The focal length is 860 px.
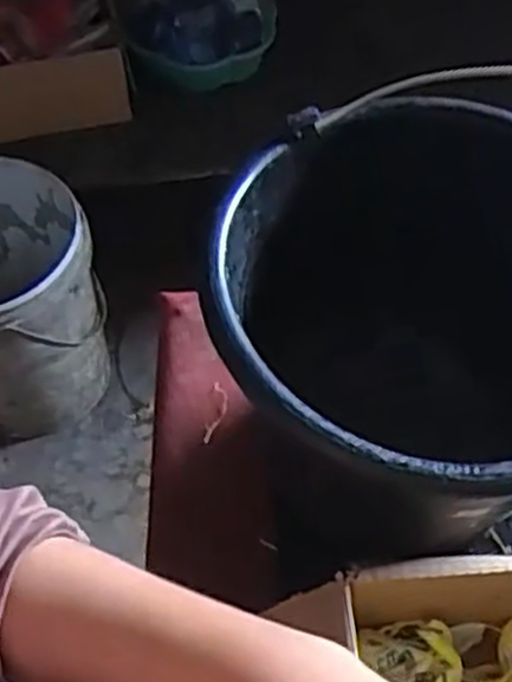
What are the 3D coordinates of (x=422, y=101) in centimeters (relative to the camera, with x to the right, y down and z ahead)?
(10.9, -15.5, 57.8)

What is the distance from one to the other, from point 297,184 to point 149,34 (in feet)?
3.466

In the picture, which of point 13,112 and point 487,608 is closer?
point 487,608

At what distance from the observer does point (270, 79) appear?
147.8 cm

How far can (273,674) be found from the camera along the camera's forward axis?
265 mm

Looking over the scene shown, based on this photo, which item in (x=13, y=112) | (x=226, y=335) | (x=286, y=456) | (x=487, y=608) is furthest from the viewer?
(x=13, y=112)

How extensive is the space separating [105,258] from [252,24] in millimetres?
464

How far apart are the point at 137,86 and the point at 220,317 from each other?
1047 millimetres

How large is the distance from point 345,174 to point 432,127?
63 mm

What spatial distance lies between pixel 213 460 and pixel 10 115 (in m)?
0.949

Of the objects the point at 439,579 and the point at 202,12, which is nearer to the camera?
the point at 439,579

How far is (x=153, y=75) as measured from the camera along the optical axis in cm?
144.8

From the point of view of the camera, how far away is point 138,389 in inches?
60.02

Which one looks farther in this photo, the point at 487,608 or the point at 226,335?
the point at 487,608

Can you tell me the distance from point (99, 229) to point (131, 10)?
1.207 feet

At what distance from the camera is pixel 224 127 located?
57.54 inches

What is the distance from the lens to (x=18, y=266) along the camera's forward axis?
1479 millimetres

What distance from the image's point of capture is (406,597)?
1.671ft

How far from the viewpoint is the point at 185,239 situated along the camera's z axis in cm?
153.8

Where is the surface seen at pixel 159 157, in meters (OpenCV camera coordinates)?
(-0.161, -0.300, 1.465)

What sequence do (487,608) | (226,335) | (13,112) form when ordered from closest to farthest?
(226,335), (487,608), (13,112)

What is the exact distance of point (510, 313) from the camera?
689 millimetres

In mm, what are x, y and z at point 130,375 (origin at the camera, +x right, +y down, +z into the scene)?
(-221, 63, 1520)
